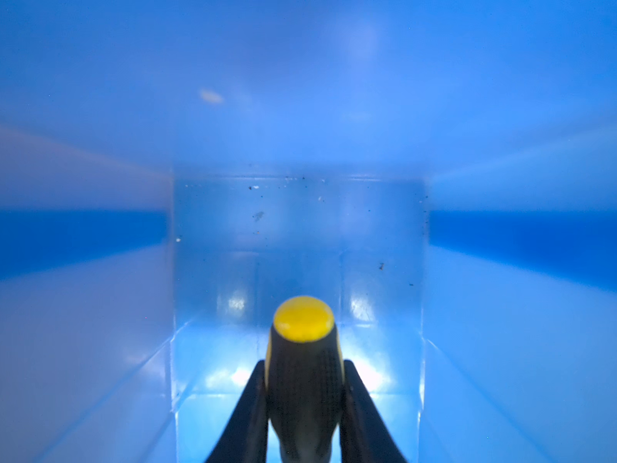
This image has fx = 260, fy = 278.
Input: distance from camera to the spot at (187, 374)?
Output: about 13.3 centimetres
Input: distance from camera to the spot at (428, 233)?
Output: about 12.8 centimetres
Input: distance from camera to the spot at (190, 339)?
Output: about 13.2 centimetres
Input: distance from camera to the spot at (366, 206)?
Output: about 12.7 centimetres
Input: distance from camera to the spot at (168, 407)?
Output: about 13.1 centimetres
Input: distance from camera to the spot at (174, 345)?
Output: about 13.2 centimetres
